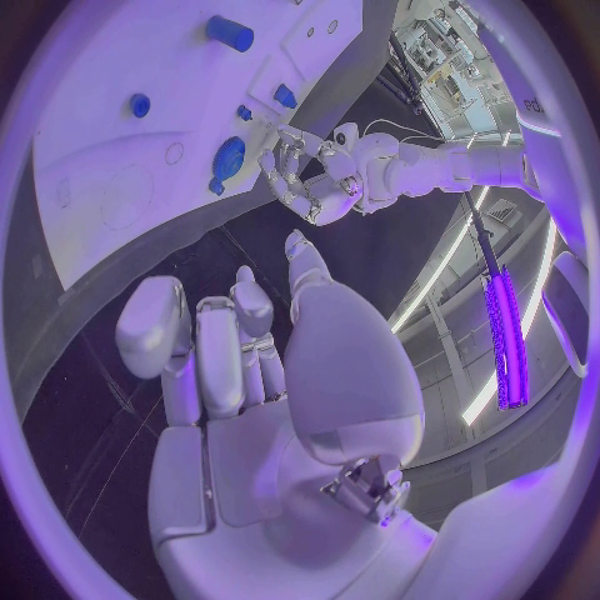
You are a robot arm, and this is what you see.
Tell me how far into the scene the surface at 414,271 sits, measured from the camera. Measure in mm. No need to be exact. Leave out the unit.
945

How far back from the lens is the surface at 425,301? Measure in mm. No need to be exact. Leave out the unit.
2241

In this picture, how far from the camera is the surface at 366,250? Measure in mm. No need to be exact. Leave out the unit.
925

